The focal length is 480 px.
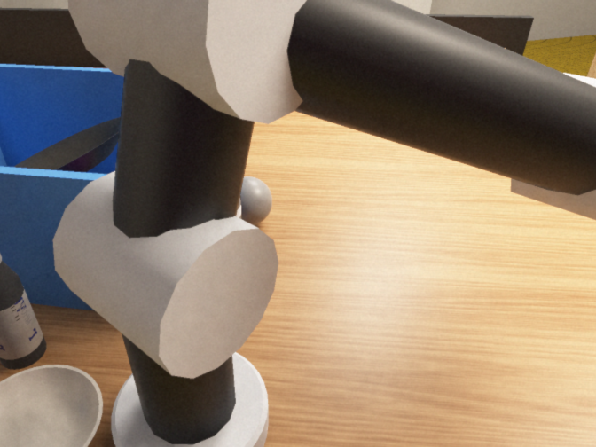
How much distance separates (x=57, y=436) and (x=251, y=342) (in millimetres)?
192

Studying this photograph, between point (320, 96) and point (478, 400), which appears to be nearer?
point (320, 96)

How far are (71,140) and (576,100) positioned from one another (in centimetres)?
59.7

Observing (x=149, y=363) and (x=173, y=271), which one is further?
(x=149, y=363)

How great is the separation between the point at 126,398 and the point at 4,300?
140 mm

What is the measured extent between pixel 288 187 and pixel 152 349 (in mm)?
510

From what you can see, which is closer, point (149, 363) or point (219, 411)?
point (149, 363)

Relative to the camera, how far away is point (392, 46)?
0.827 feet

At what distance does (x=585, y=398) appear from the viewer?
452mm

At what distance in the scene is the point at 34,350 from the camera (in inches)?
17.71

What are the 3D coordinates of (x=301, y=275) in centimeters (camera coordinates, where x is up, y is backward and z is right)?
(-6.2, -57.5, 0.3)

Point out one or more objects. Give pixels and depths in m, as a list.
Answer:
- bottle [2,306]: 0.405 m

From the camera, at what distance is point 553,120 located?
0.974 ft

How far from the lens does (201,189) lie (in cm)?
25.3

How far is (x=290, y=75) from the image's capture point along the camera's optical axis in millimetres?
246

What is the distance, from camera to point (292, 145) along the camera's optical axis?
0.86 meters

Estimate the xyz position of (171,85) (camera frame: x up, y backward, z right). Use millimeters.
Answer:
(67, -230, -62)

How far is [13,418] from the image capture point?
402 mm
